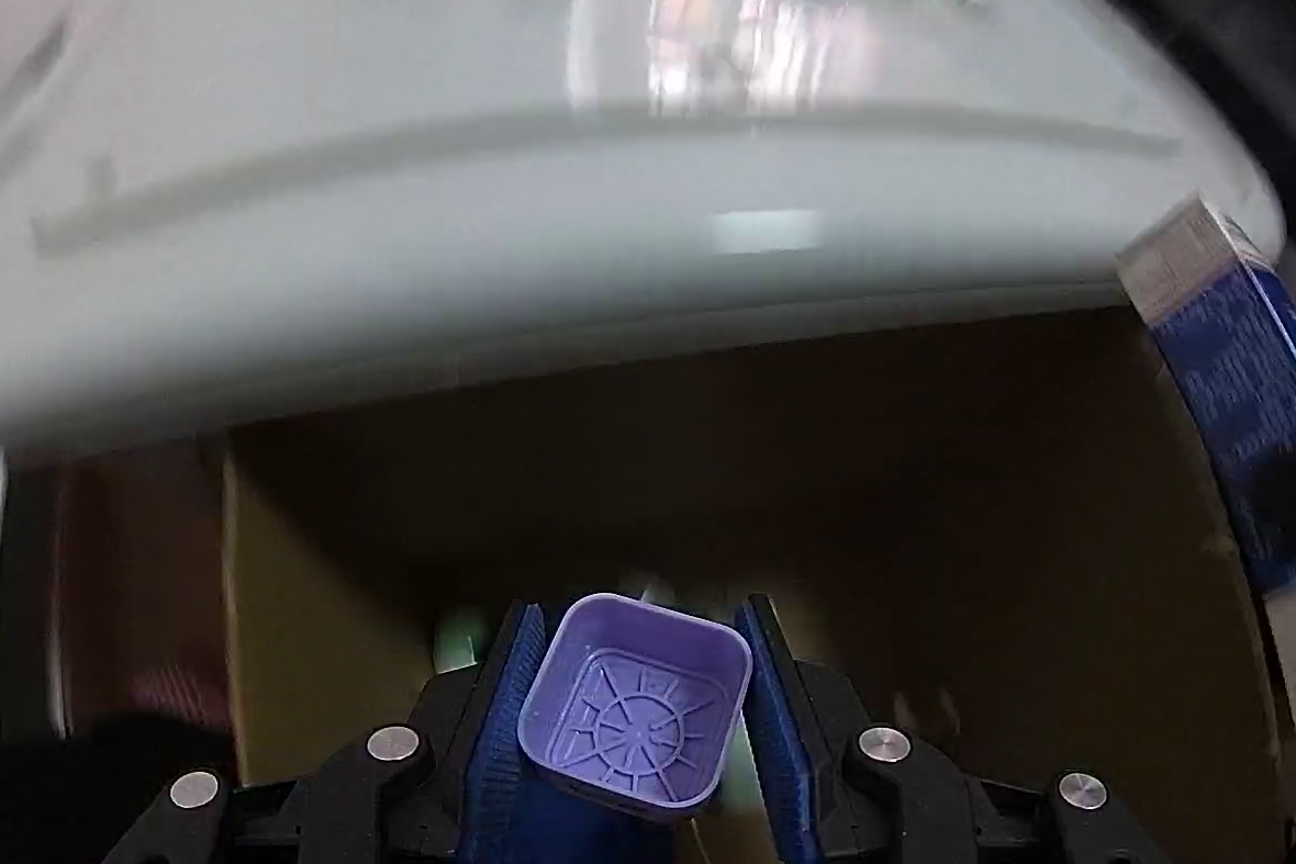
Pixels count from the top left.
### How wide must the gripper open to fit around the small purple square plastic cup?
roughly 0.030m

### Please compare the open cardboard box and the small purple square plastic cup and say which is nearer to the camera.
the small purple square plastic cup

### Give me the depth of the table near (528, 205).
roughly 0.166m

